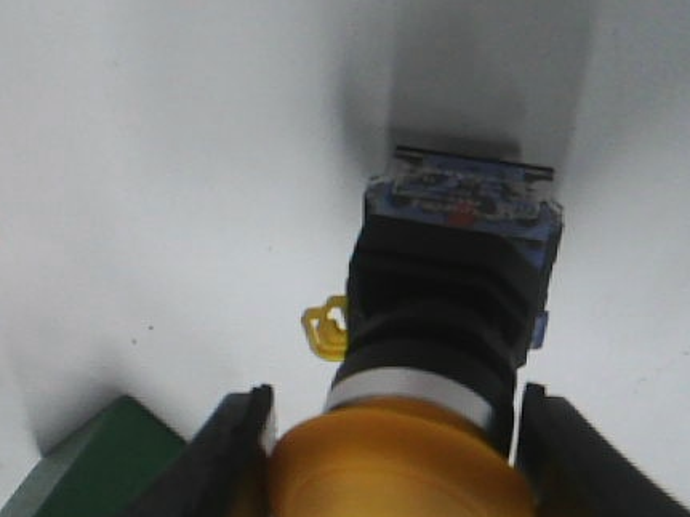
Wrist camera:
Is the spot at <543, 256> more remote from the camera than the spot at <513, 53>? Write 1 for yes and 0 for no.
0

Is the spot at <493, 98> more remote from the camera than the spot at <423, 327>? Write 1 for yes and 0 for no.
1

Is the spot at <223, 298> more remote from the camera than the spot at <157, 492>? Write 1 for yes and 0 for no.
1

